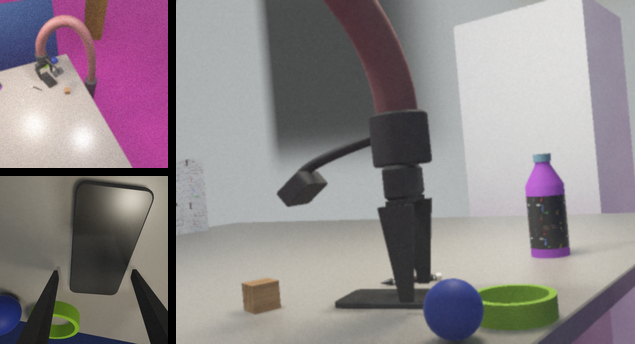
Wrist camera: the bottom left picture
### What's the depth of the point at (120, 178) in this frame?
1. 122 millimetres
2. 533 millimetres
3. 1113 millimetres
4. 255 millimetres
1. 122 millimetres

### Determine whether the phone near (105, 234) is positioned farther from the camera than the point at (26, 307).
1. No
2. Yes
1. No

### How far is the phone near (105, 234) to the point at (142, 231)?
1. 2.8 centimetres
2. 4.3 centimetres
2. 4.3 centimetres

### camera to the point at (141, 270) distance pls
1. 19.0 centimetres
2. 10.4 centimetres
1. 19.0 centimetres

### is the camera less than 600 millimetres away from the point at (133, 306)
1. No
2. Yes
2. Yes

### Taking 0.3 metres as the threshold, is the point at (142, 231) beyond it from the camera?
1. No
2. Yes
1. No

